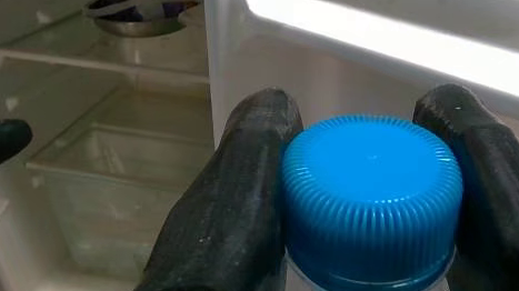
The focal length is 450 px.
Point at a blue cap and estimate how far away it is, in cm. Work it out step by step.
Pixel: (371, 183)
Edge pixels: (285, 208), (458, 208)
Apparent span = 458 - 285 = 173 px
Actual span ≈ 2.6 cm
Distance = focal length * actual span / apparent span = 450 * 2.6 / 173 = 6.8 cm
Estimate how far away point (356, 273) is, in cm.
6.4
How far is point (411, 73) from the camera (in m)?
0.172
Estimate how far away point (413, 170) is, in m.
0.069
